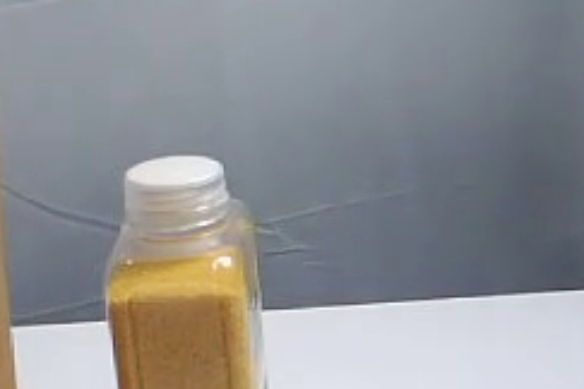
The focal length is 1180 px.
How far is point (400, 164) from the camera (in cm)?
97.9
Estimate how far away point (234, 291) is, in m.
0.467
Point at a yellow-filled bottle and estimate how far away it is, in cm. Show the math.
Pixel: (183, 289)
Endpoints: (117, 363), (260, 350)
Size in the image = √((260 − 117)² + (363 − 350)²) = 144 px
Physical size ≈ 5.8 cm
Depth = focal length × physical size / size in the image = 1180 × 5.8 / 144 = 47.5 cm
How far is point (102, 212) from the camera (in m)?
0.995
